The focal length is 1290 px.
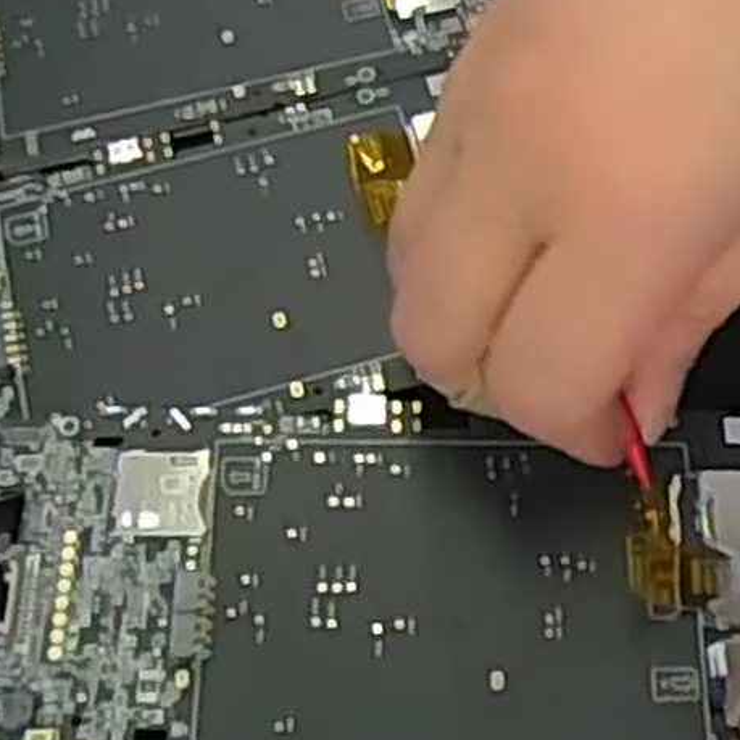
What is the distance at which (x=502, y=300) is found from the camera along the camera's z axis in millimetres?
210

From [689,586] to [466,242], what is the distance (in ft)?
0.265

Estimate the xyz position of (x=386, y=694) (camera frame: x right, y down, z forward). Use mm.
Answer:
(3, 58, 240)

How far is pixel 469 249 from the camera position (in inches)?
8.31

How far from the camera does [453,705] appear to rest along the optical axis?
0.239 m

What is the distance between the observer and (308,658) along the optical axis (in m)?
0.243

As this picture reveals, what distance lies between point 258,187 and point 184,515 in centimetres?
7.6

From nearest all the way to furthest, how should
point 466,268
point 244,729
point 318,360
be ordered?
point 466,268 < point 244,729 < point 318,360

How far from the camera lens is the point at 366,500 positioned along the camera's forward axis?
0.253m

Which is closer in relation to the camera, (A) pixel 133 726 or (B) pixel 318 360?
(A) pixel 133 726

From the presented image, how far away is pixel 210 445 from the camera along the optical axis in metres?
0.257

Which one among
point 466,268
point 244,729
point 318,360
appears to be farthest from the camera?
point 318,360

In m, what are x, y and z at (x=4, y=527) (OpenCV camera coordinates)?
(-0.070, 0.030, 0.255)

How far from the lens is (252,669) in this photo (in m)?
0.243

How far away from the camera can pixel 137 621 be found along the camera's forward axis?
9.69 inches

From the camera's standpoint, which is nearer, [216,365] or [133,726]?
[133,726]

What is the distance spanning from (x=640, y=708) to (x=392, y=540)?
54 millimetres

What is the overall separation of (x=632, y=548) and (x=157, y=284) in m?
0.112

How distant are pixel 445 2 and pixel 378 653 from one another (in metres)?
0.149

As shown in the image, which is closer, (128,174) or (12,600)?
(12,600)

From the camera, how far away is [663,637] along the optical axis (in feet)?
0.789

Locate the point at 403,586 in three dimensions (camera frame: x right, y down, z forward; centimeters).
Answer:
(0.6, 4.0, 24.7)

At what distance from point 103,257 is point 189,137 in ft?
0.112
